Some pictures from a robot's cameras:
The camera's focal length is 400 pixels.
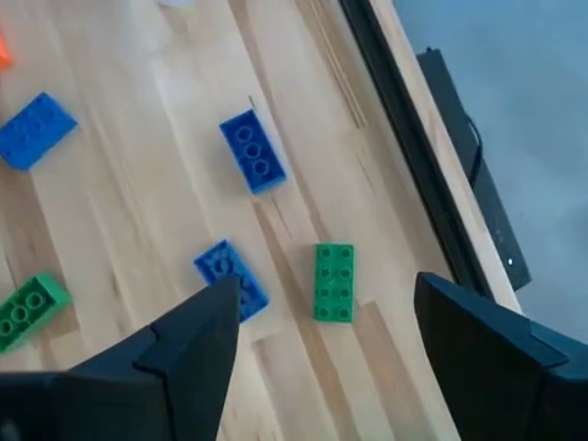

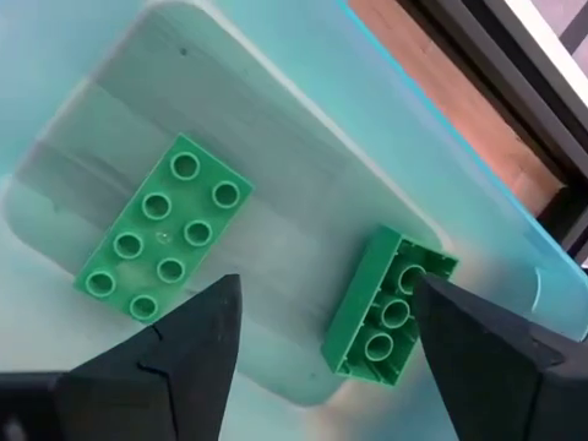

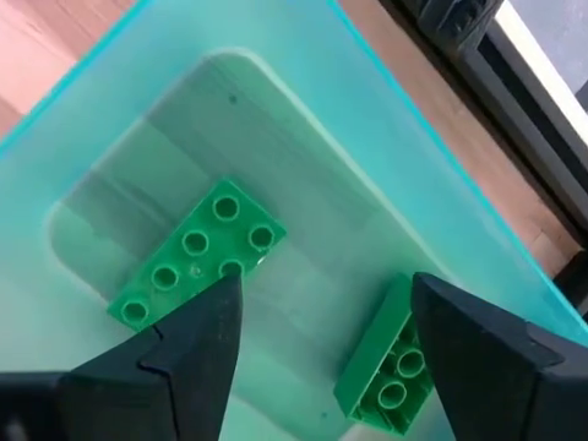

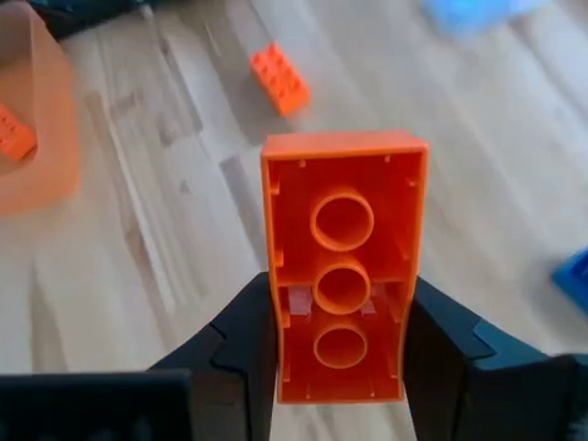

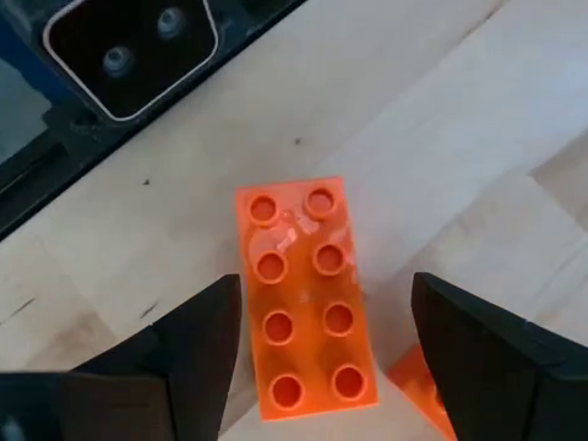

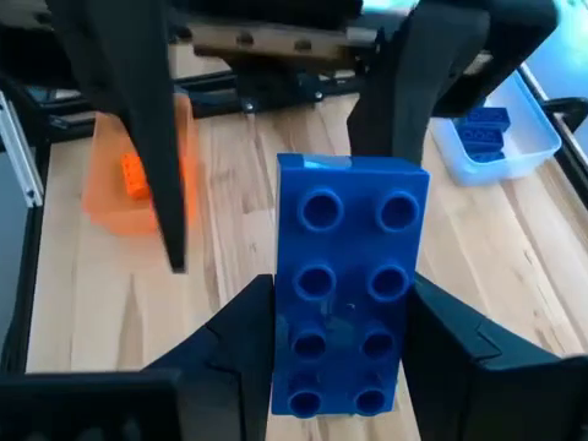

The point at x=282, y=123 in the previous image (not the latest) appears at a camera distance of 5.5in.
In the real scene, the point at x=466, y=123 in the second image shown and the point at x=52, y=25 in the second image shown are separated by 6.6in, point to point.
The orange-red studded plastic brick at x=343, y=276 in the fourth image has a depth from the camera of 3.5in.
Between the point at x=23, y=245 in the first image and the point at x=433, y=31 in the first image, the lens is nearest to the point at x=23, y=245 in the first image.
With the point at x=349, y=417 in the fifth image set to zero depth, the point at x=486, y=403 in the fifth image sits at -1.9in.
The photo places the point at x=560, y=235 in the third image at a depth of 7.9in.
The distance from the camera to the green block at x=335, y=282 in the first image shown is 12.7in.
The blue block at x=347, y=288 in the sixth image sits 3.6in from the camera.
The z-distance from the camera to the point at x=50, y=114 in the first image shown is 13.2in.
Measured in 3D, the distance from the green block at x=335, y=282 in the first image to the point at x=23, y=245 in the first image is 10.8in.
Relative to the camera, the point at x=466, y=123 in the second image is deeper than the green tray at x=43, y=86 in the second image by 1.7in.
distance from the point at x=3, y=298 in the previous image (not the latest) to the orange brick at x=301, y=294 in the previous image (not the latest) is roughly 3.9in
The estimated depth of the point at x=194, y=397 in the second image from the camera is 2.8in.
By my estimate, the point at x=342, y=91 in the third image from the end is 15.0in from the camera.
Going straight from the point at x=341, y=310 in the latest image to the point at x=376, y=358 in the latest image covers 0.6in.
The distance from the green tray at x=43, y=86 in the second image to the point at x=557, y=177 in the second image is 9.0in.
